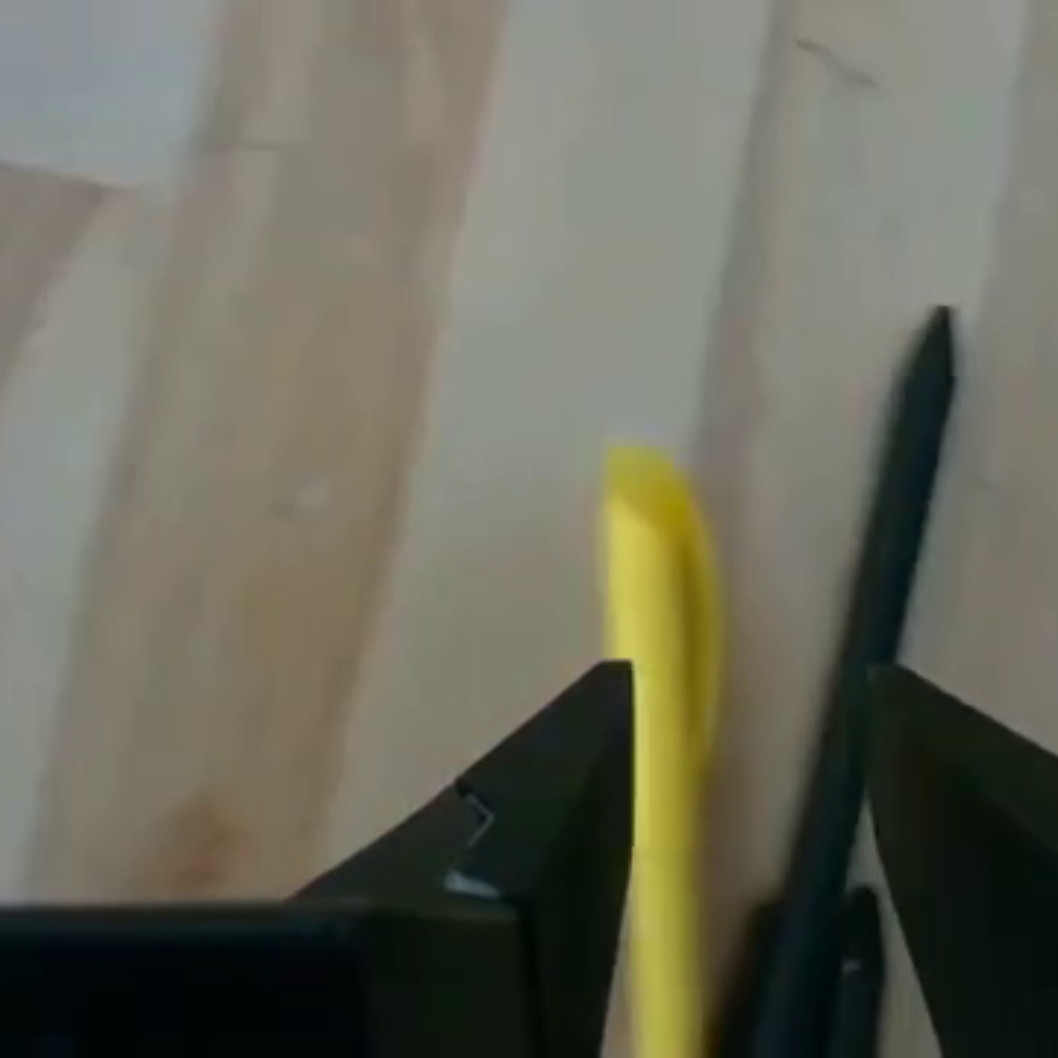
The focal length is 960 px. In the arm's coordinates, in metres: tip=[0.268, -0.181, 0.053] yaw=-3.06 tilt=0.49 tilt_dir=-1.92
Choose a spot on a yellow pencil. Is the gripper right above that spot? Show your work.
Yellow pencil: pixel (662, 677)
Going straight down, the gripper lands at: (638, 675)
Error right in the picture ≈ 0.001 m
Error up in the picture ≈ 0.001 m
Picture right, in the arm's axes = (cos(yaw), sin(yaw)) = (cos(-3.06), sin(-3.06)) = (-0.997, -0.082)
Picture up, in the arm's axes = (-sin(yaw), cos(yaw)) = (0.082, -0.997)
Move = error right * picture right + error up * picture up = 0.001 * (-0.997, -0.082) + 0.001 * (0.082, -0.997) = (-0.001, -0.001) m
Target = tip + move = (0.268, -0.181) + (-0.001, -0.001) = (0.267, -0.182) m
Distance to move = sqrt((-0.001)^2 + (-0.001)^2) = 0.001 m
Lined up (within 0.02 m)? 0.001 < 0.02, so yes
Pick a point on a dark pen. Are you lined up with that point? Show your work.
Dark pen: pixel (891, 559)
Going straight down, the gripper lands at: (638, 675)
Error right in the picture ≈ 0.048 m
Error up in the picture ≈ 0.022 m
Picture right, in the arm's axes = (cos(yaw), sin(yaw)) = (cos(-3.06), sin(-3.06)) = (-0.997, -0.082)
Picture up, in the arm's axes = (-sin(yaw), cos(yaw)) = (0.082, -0.997)
Move = error right * picture right + error up * picture up = 0.048 * (-0.997, -0.082) + 0.022 * (0.082, -0.997) = (-0.046, -0.026) m
Target = tip + move = (0.268, -0.181) + (-0.046, -0.026) = (0.222, -0.207) m
Distance to move = sqrt((-0.046)^2 + (-0.026)^2) = 0.053 m
Lined up (within 0.02 m)? 0.053 >= 0.02, so no
